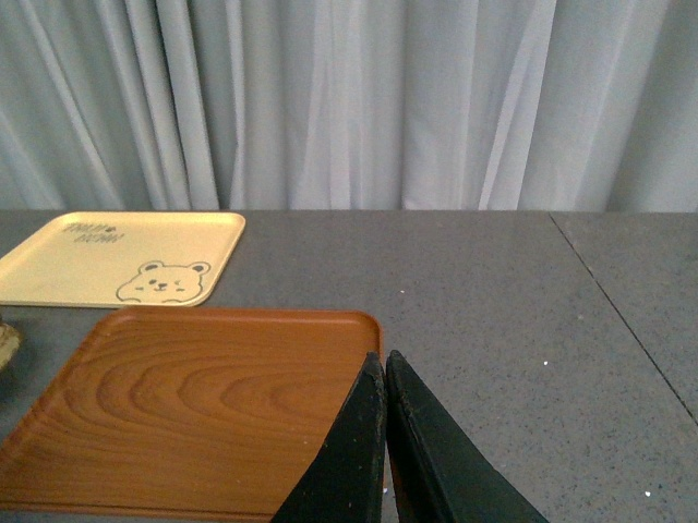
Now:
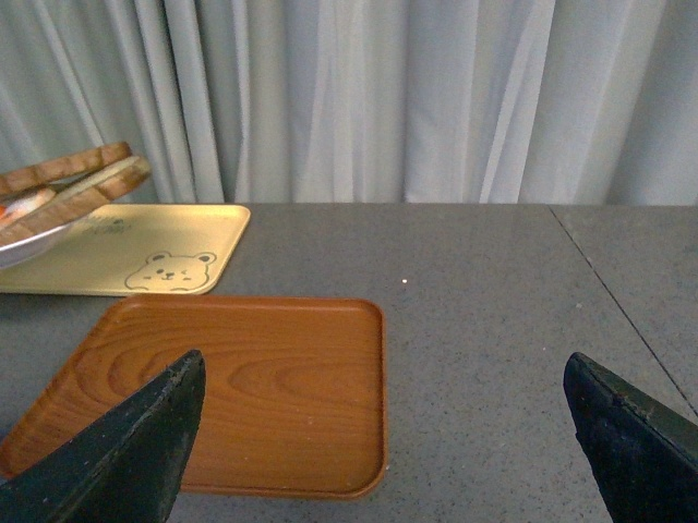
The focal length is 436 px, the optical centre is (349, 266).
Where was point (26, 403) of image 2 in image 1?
[11, 423]
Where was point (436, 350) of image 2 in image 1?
[435, 365]
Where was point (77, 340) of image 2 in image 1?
[67, 355]
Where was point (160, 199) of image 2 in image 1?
[154, 207]
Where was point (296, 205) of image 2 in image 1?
[292, 212]
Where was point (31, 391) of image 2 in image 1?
[16, 410]
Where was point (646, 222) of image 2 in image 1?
[647, 230]
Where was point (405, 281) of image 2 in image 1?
[403, 292]
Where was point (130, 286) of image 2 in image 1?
[121, 297]
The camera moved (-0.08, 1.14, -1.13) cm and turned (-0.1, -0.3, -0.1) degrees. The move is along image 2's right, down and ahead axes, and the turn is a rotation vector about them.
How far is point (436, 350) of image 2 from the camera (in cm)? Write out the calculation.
Match in image 1: (435, 365)
Lens distortion: small
Corrected for the turn = (435, 365) rotated by (0.1, 0.3, 0.1) degrees = (437, 364)
Parallax in y = 364 - 350 = 14 px
Pixels from centre = 364 - 266 = 98 px
Depth = (focal length * move down - pixels from centre * move ahead) / parallax = (436 * 1.14 - 98 * (-1.13)) / 14 = (497.04 - (-110.74)) / 14 = 607.78 / 14 = 43.4 cm
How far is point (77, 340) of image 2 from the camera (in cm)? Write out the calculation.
Match in image 1: (67, 355)
Lens distortion: small
Corrected for the turn = (67, 355) rotated by (0.1, 0.3, 0.1) degrees = (70, 353)
Parallax in y = 353 - 340 = 13 px
Pixels from centre = 353 - 266 = 87 px
Depth = (focal length * move down - pixels from centre * move ahead) / parallax = (436 * 1.14 - 87 * (-1.13)) / 13 = (497.04 - (-98.31)) / 13 = 595.35 / 13 = 45.8 cm
